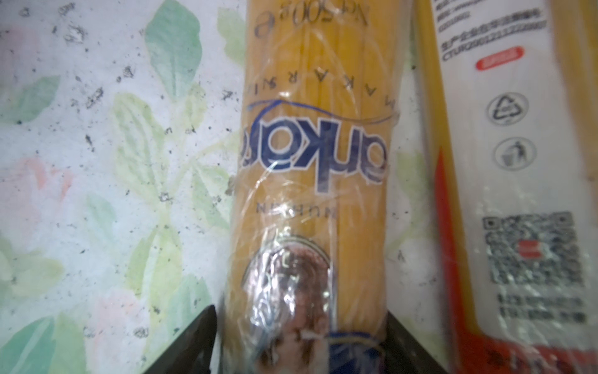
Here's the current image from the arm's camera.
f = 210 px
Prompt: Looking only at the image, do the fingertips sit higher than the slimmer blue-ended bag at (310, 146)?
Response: no

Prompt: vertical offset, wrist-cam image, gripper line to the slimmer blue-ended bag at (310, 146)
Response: 7.1 cm up

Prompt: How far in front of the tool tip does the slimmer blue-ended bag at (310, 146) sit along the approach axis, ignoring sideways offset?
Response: approximately 0.7 cm

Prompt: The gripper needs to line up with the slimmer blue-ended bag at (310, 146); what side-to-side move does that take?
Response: 0.7 cm to the right

